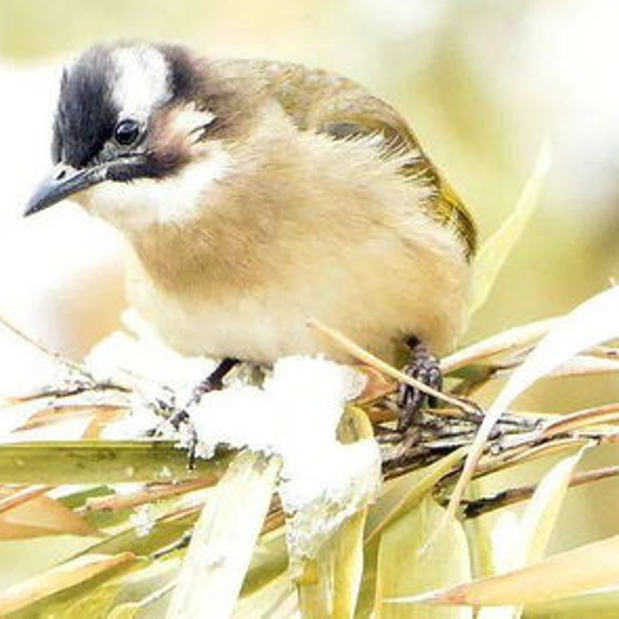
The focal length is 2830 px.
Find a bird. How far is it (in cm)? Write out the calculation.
Pixel: (265, 206)
Endpoints: (59, 97), (466, 311)
Size in pixels = √((466 - 59)² + (311 - 97)²) = 460 px
Physical size ≈ 10.3 cm
Distance = focal length · physical size / size in pixels = 2830 · 10.3 / 460 = 63.4 cm
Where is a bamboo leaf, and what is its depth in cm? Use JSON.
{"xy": [17, 462], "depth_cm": 47.9}
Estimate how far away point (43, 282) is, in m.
0.823
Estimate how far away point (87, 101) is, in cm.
63.3
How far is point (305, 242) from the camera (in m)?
0.616
